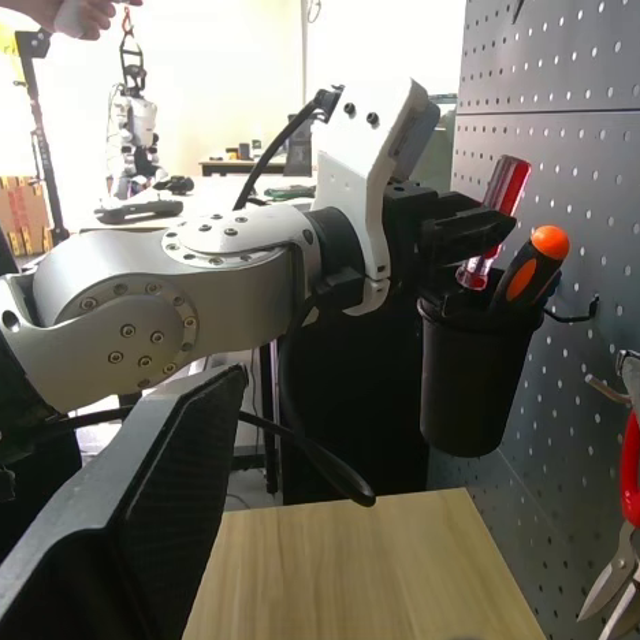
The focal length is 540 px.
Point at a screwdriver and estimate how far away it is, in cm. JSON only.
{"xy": [536, 263], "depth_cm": 31.0}
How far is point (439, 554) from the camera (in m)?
0.500
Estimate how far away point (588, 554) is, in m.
0.354
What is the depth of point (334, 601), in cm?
44.5
